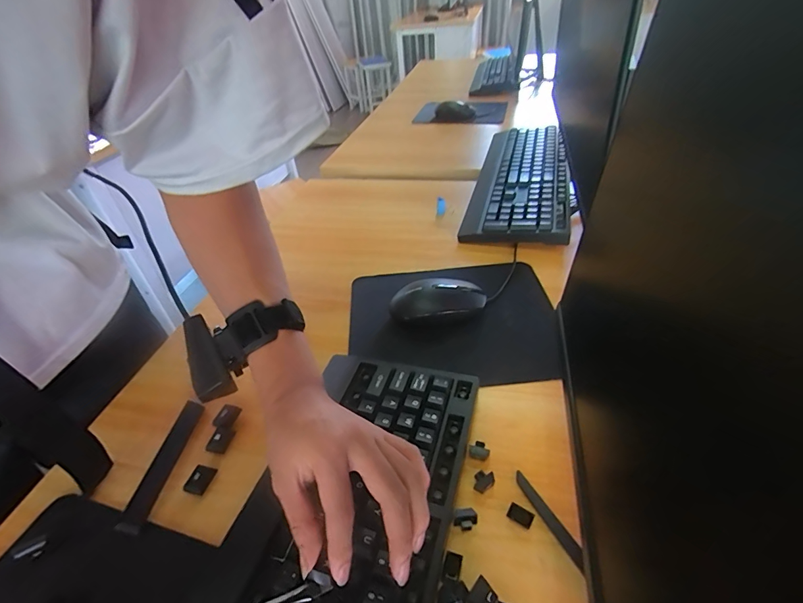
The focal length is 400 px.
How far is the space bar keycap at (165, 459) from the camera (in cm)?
35.1
